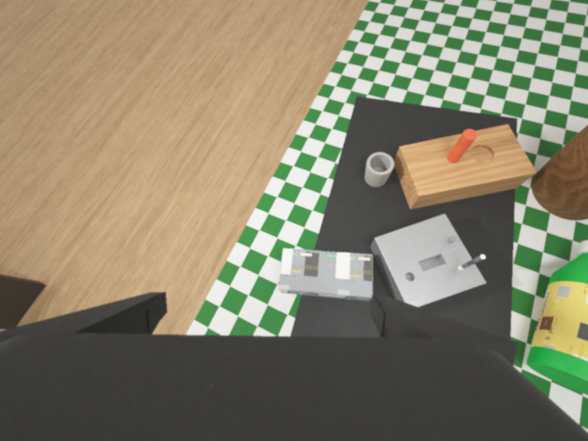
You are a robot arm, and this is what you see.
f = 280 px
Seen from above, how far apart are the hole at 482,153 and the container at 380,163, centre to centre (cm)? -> 11.5
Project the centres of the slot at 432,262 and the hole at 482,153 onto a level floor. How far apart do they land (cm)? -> 14.7
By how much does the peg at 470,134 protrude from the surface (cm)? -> 4.2
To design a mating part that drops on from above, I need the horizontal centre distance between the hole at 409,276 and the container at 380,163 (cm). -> 13.6
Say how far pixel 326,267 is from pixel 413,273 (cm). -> 8.8
